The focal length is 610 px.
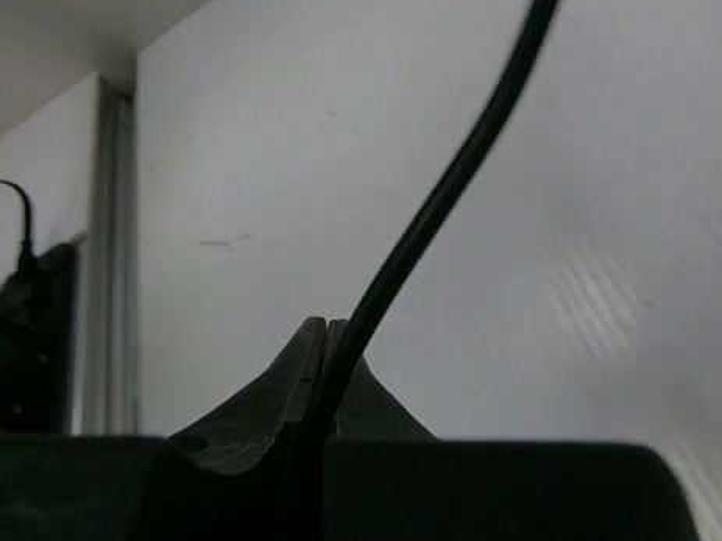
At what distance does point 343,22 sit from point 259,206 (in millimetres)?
145

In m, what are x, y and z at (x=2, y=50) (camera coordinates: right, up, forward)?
(-0.313, 0.192, 0.518)

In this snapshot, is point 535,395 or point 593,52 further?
point 593,52

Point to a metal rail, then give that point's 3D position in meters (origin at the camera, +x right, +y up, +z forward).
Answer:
[111, 243], at (-0.180, 0.019, 0.437)

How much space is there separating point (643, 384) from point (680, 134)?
0.111 meters

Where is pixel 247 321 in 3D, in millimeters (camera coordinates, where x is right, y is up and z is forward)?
(-62, -28, 335)

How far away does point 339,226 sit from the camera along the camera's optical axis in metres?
0.332

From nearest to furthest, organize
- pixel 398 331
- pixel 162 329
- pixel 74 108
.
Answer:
pixel 398 331 → pixel 162 329 → pixel 74 108

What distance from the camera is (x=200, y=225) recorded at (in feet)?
1.285

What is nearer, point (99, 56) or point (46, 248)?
point (46, 248)

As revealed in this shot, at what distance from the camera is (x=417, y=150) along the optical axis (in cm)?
33.0

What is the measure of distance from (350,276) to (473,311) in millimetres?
71

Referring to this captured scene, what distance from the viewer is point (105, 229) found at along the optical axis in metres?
0.447

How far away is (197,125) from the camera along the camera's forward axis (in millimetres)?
443

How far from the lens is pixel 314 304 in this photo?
1.040 feet

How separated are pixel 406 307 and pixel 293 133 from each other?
0.511ft

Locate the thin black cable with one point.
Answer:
(460, 172)

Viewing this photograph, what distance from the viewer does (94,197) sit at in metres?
0.464

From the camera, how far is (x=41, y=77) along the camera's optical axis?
0.546 meters
